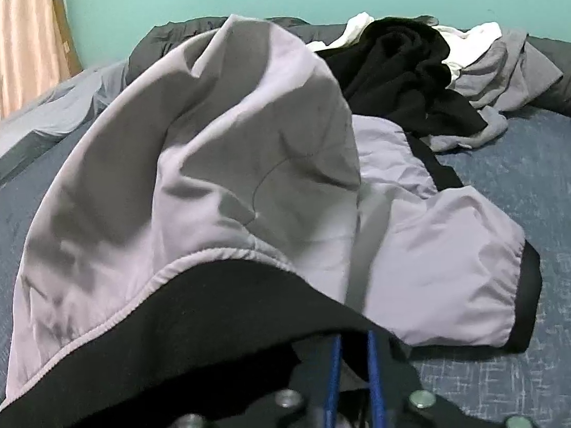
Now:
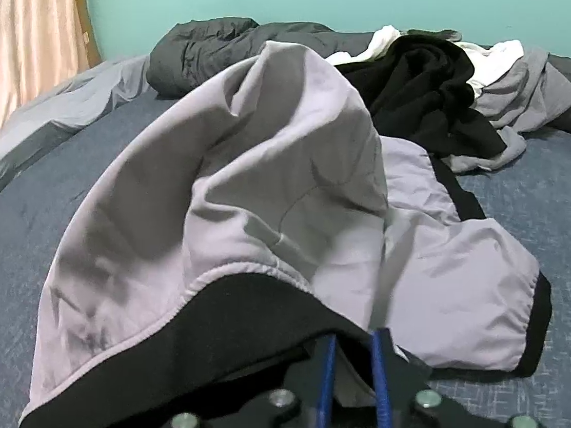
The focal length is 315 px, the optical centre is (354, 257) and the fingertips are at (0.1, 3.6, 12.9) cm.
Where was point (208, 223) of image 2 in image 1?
[178, 202]
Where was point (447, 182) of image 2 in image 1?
[424, 157]
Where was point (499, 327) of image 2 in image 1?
[484, 299]
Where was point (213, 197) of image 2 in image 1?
[182, 174]
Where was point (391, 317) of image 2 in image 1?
[370, 294]
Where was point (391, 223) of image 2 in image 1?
[365, 197]
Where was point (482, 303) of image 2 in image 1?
[463, 273]
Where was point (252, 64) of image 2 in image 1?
[214, 34]
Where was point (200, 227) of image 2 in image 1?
[170, 207]
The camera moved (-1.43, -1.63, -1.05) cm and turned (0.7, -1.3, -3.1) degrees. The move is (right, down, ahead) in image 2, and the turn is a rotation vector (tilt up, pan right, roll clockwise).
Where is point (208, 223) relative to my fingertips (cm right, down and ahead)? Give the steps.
Match in image 1: (178, 202)
Lens distortion: too large to triangulate
Estimated depth ≈ 14.3 cm
Right of the camera ≈ -7.3 cm
Down from the camera ≈ -1.7 cm
From the fingertips = (right, down, depth) - fingertips = (-7.3, -1.7, 14.3) - (0.1, 3.6, 12.9) = (-7.4, -5.3, 1.4) cm
If I closed now, would that point be between the fingertips? no
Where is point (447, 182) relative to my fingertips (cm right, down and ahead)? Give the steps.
Match in image 1: (424, 157)
Lens distortion: too large to triangulate
Estimated depth ≈ 33.3 cm
Right of the camera ≈ 10.3 cm
Down from the camera ≈ -8.4 cm
From the fingertips = (right, down, depth) - fingertips = (10.3, -8.4, 33.3) - (0.1, 3.6, 12.9) = (10.2, -12.0, 20.4) cm
If I closed now, would that point be between the fingertips? no
